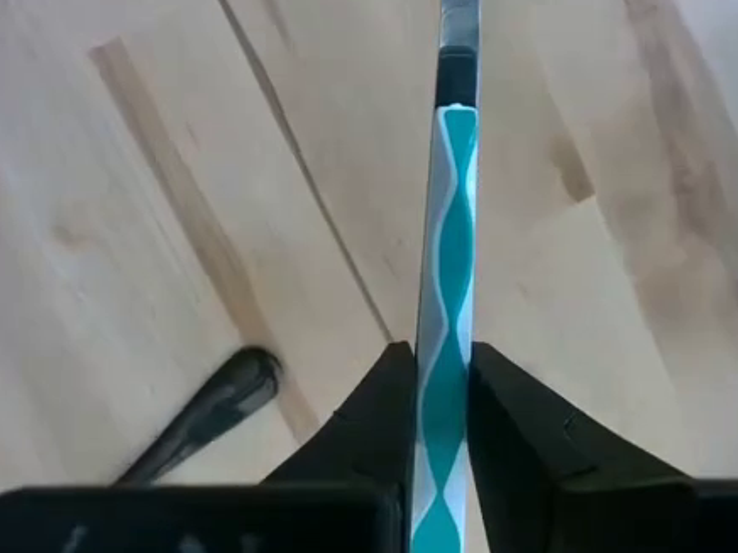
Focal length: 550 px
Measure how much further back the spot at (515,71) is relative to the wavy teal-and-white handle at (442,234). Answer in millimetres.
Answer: 92 mm
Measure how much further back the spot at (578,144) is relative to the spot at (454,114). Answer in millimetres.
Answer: 98 mm
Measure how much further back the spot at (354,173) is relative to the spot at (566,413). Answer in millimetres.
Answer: 108 mm
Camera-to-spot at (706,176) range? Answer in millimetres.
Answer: 187 mm
